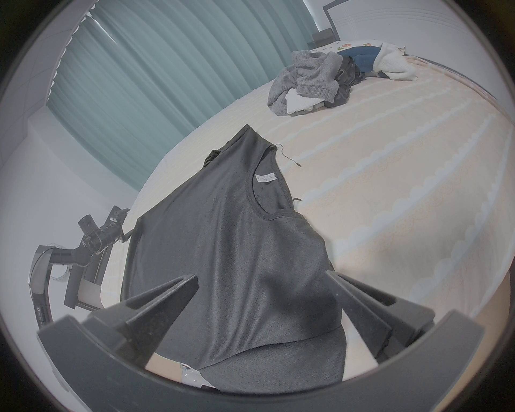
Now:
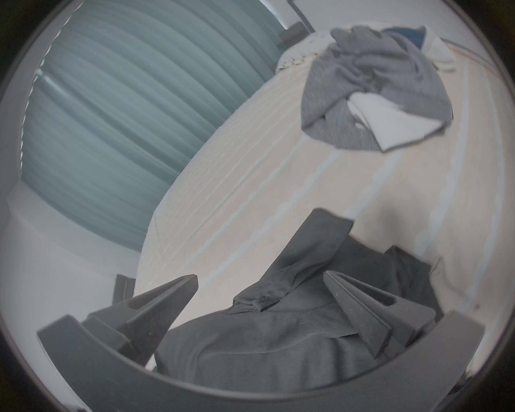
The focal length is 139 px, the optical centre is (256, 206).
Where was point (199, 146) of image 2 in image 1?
[217, 110]
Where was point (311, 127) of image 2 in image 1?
[271, 105]
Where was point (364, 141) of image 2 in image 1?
[284, 111]
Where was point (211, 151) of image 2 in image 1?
[223, 114]
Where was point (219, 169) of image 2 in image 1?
[223, 124]
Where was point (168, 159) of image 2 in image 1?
[188, 115]
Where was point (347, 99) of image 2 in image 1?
[287, 91]
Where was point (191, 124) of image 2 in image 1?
[215, 90]
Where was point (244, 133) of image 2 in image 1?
[247, 105]
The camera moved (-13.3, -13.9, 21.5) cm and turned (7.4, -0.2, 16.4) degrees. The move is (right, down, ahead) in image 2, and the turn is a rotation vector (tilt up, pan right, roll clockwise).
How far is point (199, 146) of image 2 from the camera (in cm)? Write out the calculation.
Match in image 1: (217, 110)
Lens distortion: too large to triangulate
Depth by eye ≈ 116.9 cm
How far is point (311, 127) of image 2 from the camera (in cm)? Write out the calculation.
Match in image 1: (271, 105)
Lens distortion: too large to triangulate
Depth by eye ≈ 21.2 cm
